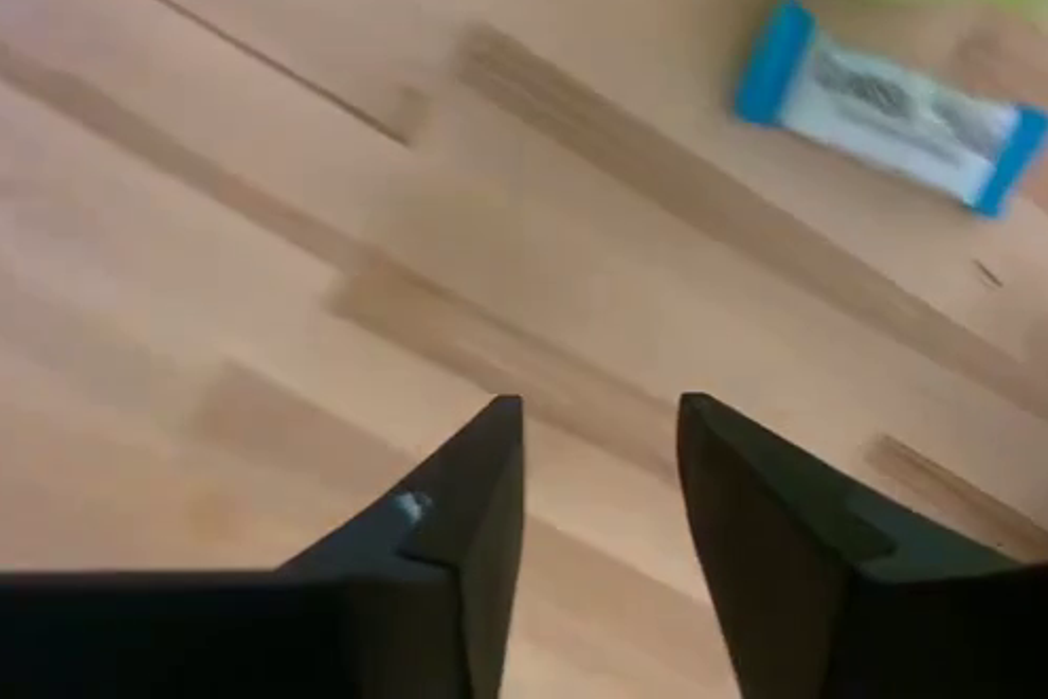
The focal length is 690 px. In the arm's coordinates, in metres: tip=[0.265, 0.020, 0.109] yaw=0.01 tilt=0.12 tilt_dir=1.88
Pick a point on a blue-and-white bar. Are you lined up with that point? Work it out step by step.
Blue-and-white bar: pixel (894, 102)
Spot straight below the gripper: (599, 284)
Gap right in the image ≈ 0.083 m
Gap up in the image ≈ 0.055 m
Image right, in the arm's axes = (cos(yaw), sin(yaw)) = (cos(0.01), sin(0.01)) = (1.000, 0.010)
Image up, in the arm's axes = (-sin(yaw), cos(yaw)) = (-0.010, 1.000)
Move = gap right × image right + gap up × image up = 0.083 × (1.000, 0.010) + 0.055 × (-0.010, 1.000) = (0.082, 0.056) m
Goal = tip + move = (0.265, 0.020) + (0.082, 0.056) = (0.347, 0.076) m
Length of the move = √(0.082² + 0.056²) = 0.099 m
Lined up (within 0.02 m)? 0.099 ≥ 0.02, so no
